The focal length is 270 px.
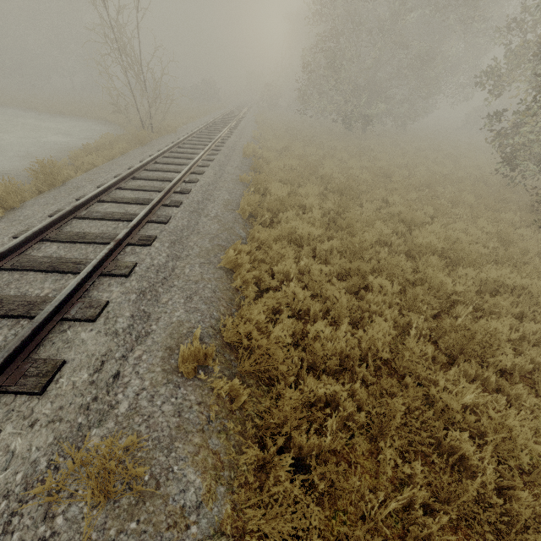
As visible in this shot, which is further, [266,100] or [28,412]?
[266,100]

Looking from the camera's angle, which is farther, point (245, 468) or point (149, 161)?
point (149, 161)

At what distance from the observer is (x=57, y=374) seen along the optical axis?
287cm

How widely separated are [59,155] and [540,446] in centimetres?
1755

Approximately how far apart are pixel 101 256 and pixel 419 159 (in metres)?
16.4

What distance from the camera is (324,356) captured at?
395 cm

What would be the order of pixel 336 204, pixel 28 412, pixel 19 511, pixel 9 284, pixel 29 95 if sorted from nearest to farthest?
pixel 19 511 < pixel 28 412 < pixel 9 284 < pixel 336 204 < pixel 29 95

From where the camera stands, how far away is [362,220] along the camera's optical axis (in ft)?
25.9

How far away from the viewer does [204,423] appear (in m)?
2.84

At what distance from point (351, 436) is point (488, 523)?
4.31ft

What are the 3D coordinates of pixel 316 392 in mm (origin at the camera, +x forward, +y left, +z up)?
(3205, -546, -1447)

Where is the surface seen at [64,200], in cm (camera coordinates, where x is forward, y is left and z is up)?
(674, 513, 174)

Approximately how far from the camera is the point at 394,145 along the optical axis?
64.0ft

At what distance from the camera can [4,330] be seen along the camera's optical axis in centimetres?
330

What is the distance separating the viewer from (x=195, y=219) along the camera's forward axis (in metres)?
6.54

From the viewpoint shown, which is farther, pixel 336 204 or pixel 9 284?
pixel 336 204

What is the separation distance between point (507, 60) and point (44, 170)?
1750cm

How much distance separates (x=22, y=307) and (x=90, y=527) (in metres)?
2.83

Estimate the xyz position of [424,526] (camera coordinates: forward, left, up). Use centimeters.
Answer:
(248, -142, -235)

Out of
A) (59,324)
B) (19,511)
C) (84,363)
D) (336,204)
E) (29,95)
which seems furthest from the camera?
(29,95)

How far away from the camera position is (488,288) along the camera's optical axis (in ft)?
18.6

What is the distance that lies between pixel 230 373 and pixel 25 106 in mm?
34691
